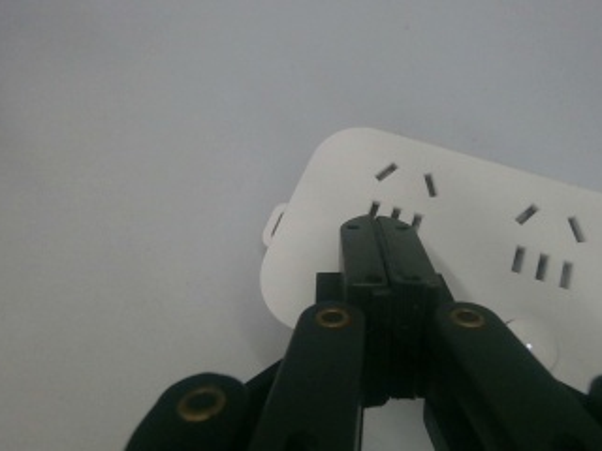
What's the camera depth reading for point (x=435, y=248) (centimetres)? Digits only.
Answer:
11.1
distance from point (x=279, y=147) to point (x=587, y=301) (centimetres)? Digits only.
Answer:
11.9
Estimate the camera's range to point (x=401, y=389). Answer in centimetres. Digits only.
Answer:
7.4
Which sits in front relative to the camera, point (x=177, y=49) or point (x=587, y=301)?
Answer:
point (x=587, y=301)
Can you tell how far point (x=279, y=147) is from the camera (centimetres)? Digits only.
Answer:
16.8
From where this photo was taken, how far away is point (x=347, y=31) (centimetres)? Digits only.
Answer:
19.0
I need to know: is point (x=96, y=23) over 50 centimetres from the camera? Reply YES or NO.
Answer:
NO
